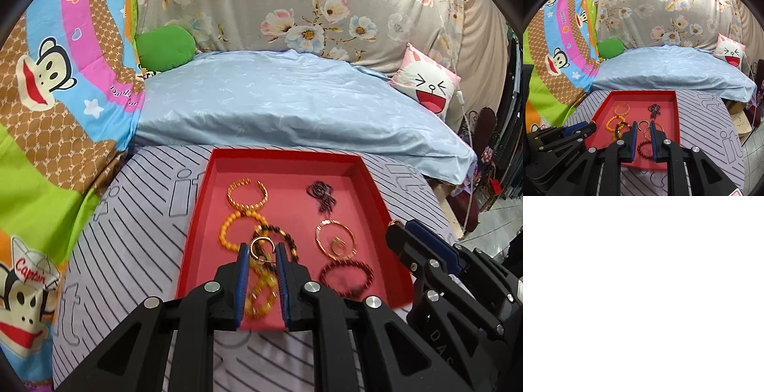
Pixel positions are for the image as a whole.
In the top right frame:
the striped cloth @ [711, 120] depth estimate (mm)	234
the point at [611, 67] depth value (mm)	638
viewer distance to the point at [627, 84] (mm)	494
